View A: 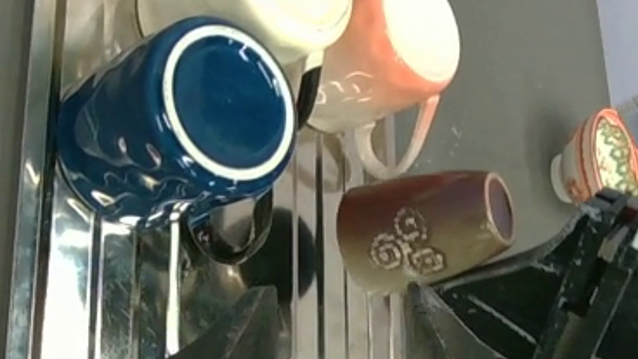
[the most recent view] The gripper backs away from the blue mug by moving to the right.
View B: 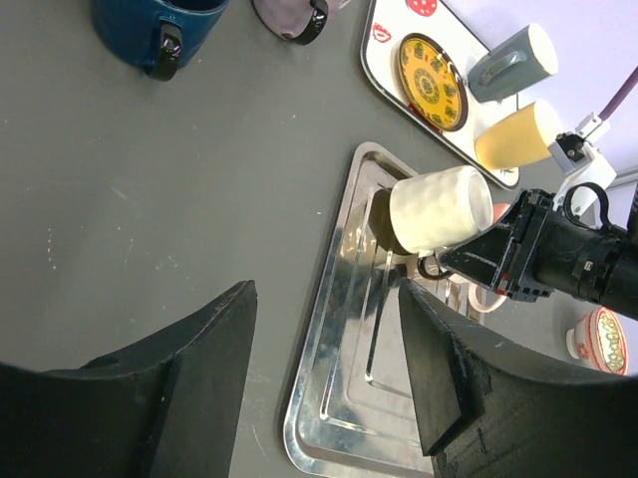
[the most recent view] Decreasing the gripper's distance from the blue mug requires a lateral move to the left.
